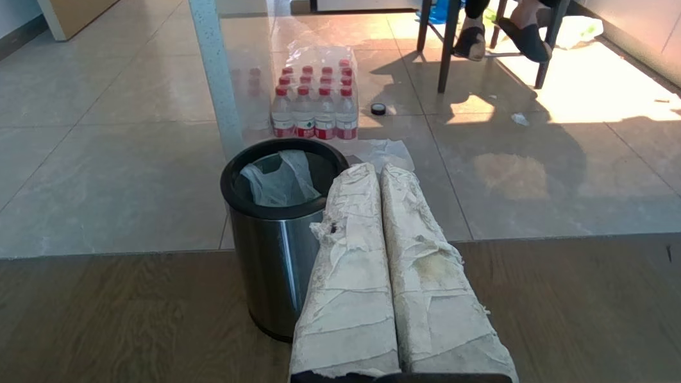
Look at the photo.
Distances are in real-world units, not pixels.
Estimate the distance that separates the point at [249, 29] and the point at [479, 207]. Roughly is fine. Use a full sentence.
distance from the point at [249, 29] to the point at [479, 207] is roughly 738 mm
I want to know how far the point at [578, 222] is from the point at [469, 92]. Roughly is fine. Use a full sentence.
The distance separating the point at [578, 222] and the point at [469, 92] is roughly 748 mm.
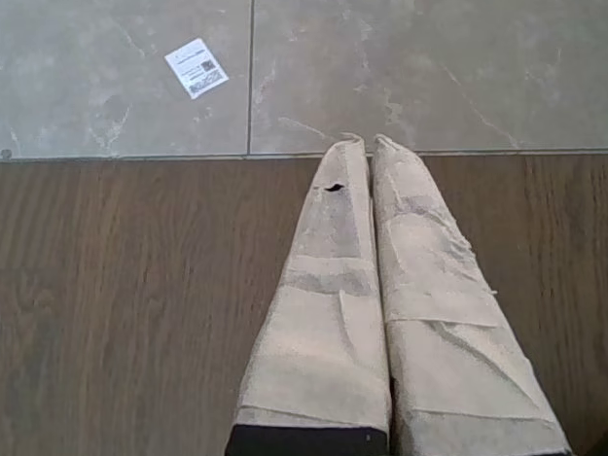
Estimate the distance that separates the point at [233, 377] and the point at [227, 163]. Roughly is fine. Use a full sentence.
distance from the point at [233, 377] to the point at [227, 163] is roughly 243 mm
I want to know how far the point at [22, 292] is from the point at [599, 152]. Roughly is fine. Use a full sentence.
The distance separating the point at [22, 292] and the point at [599, 152] is roughly 679 mm.
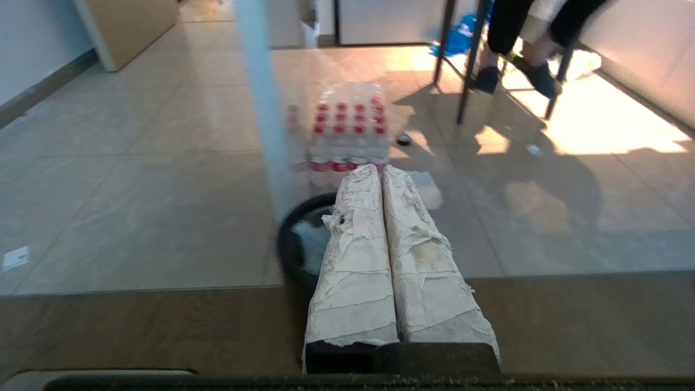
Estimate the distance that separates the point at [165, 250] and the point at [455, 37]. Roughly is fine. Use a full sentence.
distance from the point at [165, 250] to the point at [455, 37] is roughly 1909 mm
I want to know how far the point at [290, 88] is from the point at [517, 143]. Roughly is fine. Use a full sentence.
The distance separating the point at [290, 88] and the point at [517, 143] is roughly 1025 mm.
